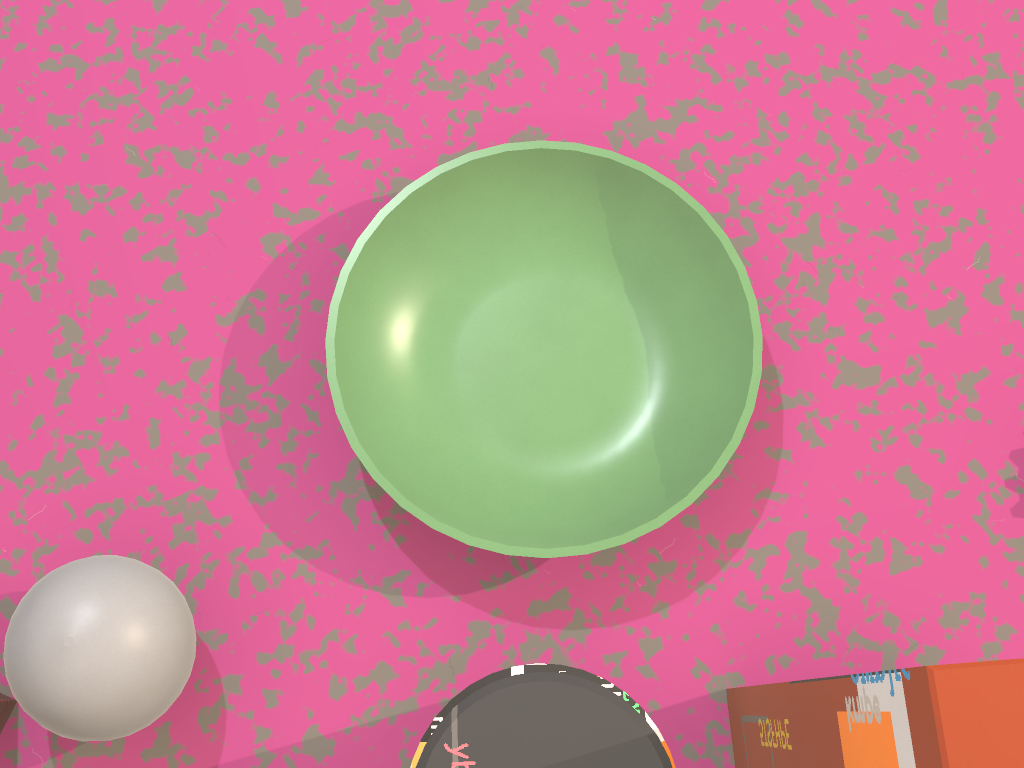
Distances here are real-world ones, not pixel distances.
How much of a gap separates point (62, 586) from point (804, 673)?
0.237 m

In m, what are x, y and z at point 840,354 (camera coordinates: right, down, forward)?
(0.117, -0.011, 0.422)

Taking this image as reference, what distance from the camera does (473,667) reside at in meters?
0.395

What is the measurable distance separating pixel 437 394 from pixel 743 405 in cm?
10.6

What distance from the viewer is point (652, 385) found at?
41.6cm

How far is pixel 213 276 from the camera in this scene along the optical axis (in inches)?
17.03

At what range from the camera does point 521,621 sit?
0.398 metres

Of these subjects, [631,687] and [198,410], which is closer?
[631,687]

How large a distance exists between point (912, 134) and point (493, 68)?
16.0cm

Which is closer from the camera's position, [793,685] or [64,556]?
[793,685]

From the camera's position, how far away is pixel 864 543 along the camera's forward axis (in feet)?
1.327

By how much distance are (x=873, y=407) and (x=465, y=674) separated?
6.68 inches

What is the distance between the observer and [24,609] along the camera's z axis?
0.353m

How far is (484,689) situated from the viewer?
0.251 m

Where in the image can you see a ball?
[100,648]

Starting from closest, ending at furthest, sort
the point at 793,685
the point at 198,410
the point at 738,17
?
the point at 793,685, the point at 198,410, the point at 738,17

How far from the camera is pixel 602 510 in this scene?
0.393m

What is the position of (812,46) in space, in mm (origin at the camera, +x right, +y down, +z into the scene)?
(116, -130, 456)
